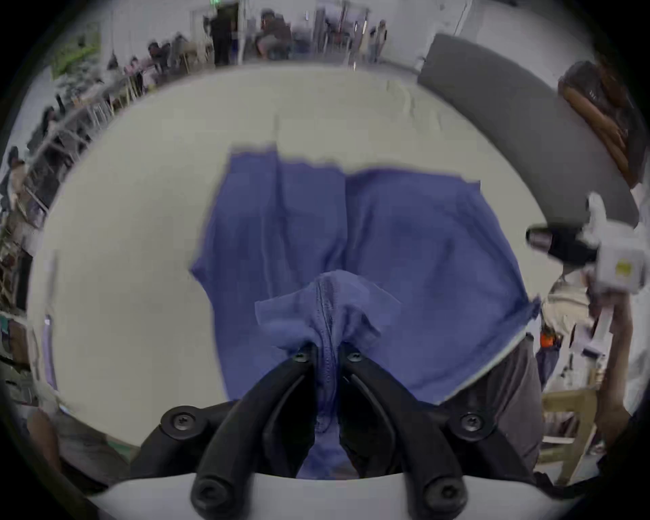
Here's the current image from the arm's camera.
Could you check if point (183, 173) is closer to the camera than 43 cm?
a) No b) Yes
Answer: b
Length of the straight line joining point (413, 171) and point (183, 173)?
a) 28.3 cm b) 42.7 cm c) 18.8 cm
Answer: b
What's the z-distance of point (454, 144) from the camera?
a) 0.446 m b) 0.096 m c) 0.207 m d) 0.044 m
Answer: a
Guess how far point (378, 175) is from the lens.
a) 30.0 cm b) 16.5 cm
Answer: a
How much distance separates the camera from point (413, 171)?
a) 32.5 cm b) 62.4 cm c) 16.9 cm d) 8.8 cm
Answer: a
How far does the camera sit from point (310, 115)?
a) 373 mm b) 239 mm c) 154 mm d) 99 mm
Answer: a
